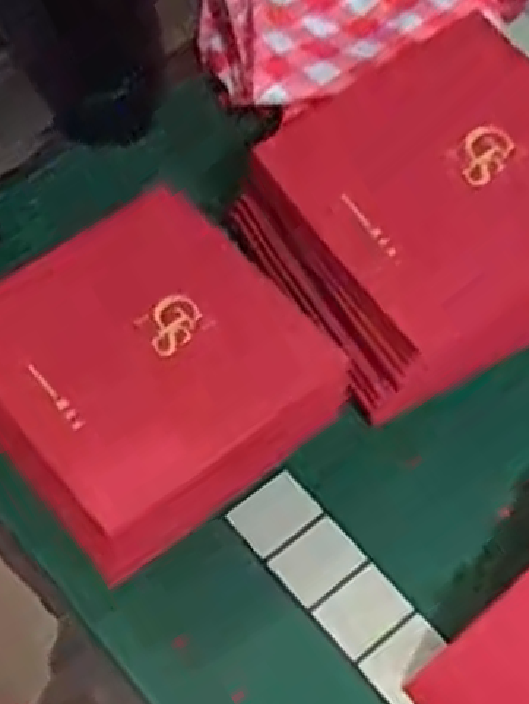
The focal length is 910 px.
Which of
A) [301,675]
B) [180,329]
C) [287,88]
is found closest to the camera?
[301,675]

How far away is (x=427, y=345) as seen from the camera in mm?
443

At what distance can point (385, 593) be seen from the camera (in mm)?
423

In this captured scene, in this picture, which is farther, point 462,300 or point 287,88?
point 287,88

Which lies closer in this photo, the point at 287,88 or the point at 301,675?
the point at 301,675

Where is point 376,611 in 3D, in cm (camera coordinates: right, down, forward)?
(5.2, 12.0, 41.9)

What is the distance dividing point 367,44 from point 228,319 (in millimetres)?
211

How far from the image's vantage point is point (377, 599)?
0.422 metres

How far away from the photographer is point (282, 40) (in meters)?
0.541

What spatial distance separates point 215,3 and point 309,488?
1.021ft

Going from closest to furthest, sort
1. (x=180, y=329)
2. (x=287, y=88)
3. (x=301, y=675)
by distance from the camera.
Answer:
(x=301, y=675) → (x=180, y=329) → (x=287, y=88)

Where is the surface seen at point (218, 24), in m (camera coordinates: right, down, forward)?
(-0.029, -0.194, 0.577)

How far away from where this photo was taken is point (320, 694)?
391 mm

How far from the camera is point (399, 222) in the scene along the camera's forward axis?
450 mm

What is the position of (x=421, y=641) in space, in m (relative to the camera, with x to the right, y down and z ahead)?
(0.072, 0.133, 0.413)

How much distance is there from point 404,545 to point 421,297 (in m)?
0.118

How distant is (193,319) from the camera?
1.431 feet

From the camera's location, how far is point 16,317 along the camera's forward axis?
432 millimetres

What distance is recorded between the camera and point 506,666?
0.392 meters

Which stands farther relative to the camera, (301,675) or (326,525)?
(326,525)

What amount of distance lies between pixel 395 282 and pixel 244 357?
0.079 metres

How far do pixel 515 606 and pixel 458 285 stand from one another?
0.493 ft

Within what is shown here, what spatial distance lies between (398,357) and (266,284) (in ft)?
0.233
